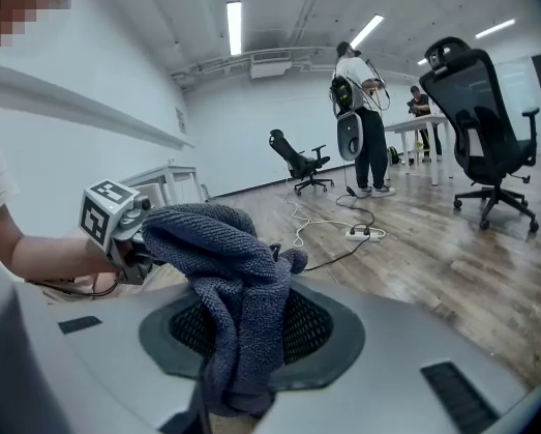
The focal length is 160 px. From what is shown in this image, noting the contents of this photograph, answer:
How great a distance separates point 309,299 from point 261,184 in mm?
3802

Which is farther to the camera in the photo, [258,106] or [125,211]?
[258,106]

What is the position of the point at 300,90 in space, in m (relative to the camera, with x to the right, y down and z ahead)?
(0.854, -3.177, 3.249)

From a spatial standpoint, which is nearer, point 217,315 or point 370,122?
point 217,315

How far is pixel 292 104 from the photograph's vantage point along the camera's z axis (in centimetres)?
331.9

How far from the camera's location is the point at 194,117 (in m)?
3.021

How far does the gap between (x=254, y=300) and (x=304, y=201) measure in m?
2.013

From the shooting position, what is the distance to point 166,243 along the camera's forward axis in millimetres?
73

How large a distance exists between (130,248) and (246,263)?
21.8cm

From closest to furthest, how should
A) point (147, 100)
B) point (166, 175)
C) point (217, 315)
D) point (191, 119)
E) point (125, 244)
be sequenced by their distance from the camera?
1. point (217, 315)
2. point (125, 244)
3. point (166, 175)
4. point (147, 100)
5. point (191, 119)

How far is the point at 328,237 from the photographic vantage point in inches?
42.19

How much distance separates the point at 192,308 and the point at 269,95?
14.124 feet

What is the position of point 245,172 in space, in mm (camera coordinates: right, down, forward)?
(-591, -1070, 3624)

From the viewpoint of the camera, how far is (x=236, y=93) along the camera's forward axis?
3.022m

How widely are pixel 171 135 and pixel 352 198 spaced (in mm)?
2893

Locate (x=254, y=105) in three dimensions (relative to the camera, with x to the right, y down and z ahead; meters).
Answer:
(-0.321, -2.672, 3.184)

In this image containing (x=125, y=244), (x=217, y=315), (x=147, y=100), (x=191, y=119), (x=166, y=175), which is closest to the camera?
(x=217, y=315)

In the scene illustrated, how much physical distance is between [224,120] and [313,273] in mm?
3736

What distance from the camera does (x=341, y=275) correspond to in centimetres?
72.1

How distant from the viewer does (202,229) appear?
76mm

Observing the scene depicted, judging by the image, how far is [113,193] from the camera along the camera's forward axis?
16.4 centimetres

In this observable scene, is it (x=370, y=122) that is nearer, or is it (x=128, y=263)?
(x=128, y=263)

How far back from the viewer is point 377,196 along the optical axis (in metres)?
1.572
